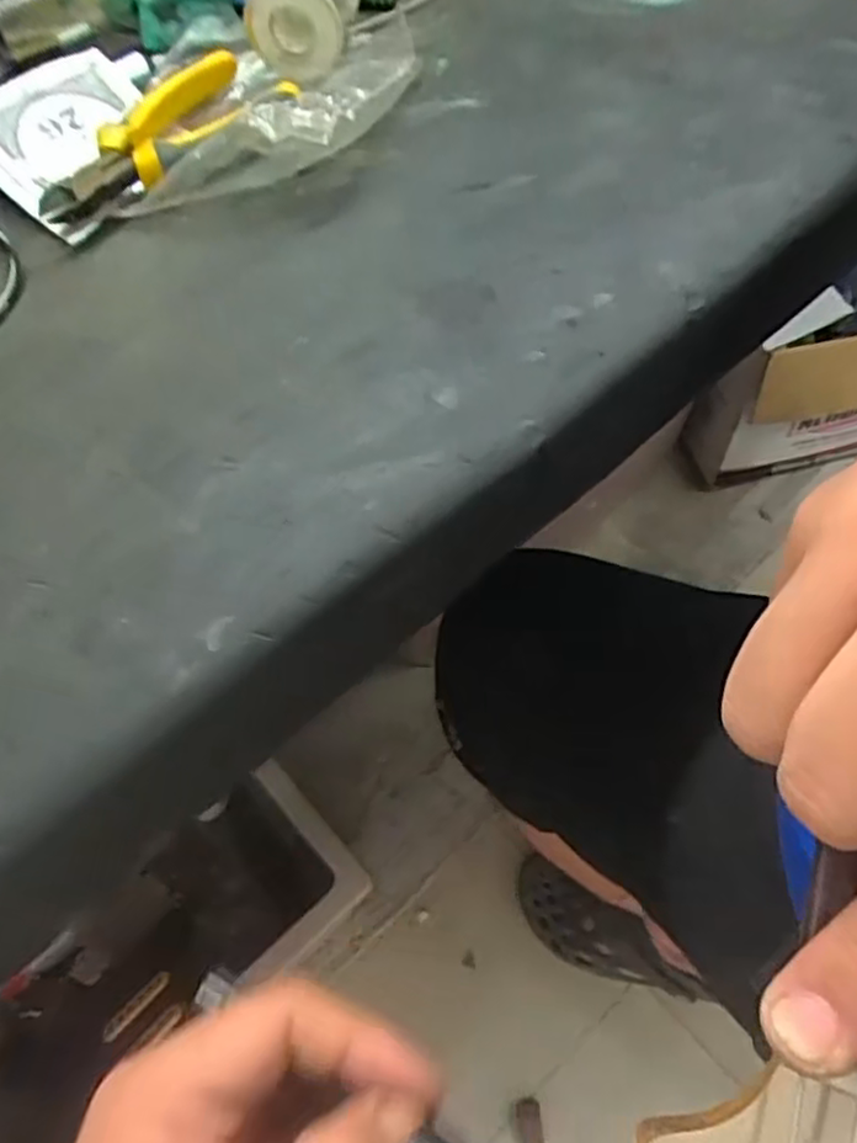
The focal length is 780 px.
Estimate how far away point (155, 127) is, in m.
0.390
